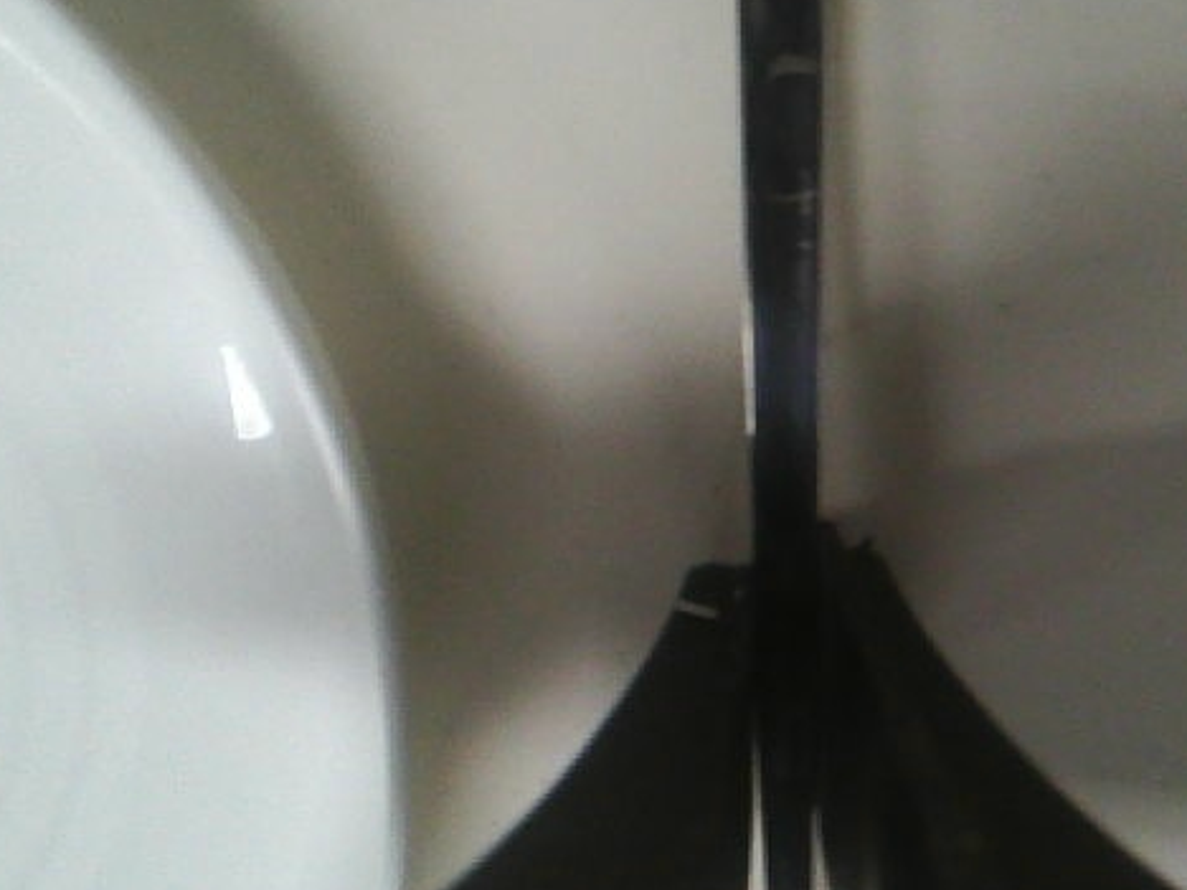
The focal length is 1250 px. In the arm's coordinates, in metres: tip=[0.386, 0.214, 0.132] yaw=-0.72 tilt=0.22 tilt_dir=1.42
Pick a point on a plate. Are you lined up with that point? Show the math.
Plate: at (143, 500)
Spot straight below the gripper: (811, 616)
Error right in the image ≈ -0.066 m
Error up in the image ≈ 0.014 m
Image right, in the arm's axes = (cos(yaw), sin(yaw)) = (cos(-0.72), sin(-0.72)) = (0.752, -0.659)
Image up, in the arm's axes = (-sin(yaw), cos(yaw)) = (0.659, 0.752)
Move = error right · image right + error up · image up = -0.066 · (0.752, -0.659) + 0.014 · (0.659, 0.752) = (-0.040, 0.054) m
Goal = tip + move = (0.386, 0.214) + (-0.040, 0.054) = (0.346, 0.268) m
Length of the move = √((-0.040)² + 0.054²) = 0.067 m
Lined up (within 0.02 m)? 0.067 ≥ 0.02, so no
